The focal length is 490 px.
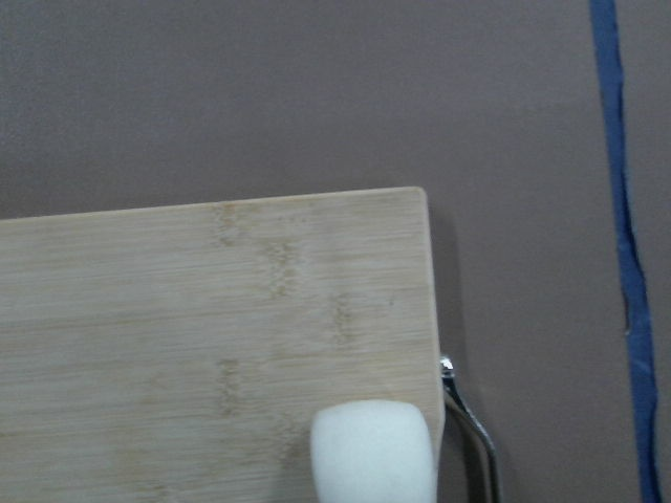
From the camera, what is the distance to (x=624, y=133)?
0.186m

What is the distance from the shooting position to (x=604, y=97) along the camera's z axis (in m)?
0.186

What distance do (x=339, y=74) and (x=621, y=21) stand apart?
0.365 ft

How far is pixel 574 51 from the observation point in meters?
0.187

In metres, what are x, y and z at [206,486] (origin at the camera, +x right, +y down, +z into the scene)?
(-0.044, 0.080, 0.167)

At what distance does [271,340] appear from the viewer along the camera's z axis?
0.169 meters

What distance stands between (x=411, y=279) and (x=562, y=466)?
91 mm

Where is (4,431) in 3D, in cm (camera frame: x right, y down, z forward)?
(-11.5, 6.1, 16.8)

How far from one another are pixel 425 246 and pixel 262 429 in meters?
0.084

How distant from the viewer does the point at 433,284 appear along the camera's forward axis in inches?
7.15

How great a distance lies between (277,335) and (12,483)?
4.13 inches

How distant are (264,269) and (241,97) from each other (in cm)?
6.8

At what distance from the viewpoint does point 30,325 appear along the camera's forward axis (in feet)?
0.554

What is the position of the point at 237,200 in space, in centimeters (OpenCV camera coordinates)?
(-3.5, -1.9, 17.2)

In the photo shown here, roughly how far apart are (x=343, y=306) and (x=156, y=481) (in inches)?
3.44

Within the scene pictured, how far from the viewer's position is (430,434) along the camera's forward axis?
16.7 cm

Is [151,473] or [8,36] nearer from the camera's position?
[151,473]

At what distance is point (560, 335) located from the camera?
0.182m

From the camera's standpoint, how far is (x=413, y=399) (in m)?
0.168

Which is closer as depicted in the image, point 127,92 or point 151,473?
point 151,473
